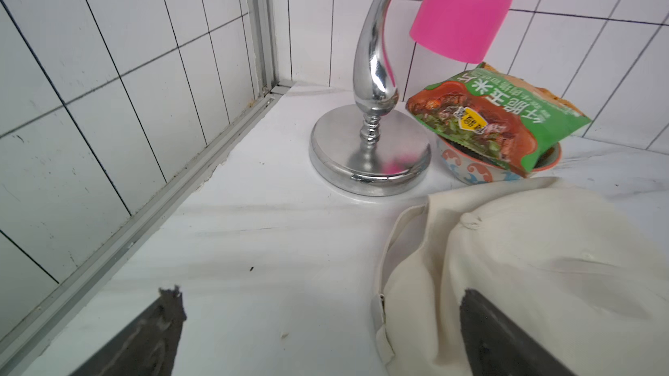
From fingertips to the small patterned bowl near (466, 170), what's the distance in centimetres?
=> 22.3
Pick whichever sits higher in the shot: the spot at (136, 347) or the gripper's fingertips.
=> the gripper's fingertips
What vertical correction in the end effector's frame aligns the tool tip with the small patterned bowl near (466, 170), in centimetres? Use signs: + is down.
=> 4.8
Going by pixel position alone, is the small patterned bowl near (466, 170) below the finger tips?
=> no
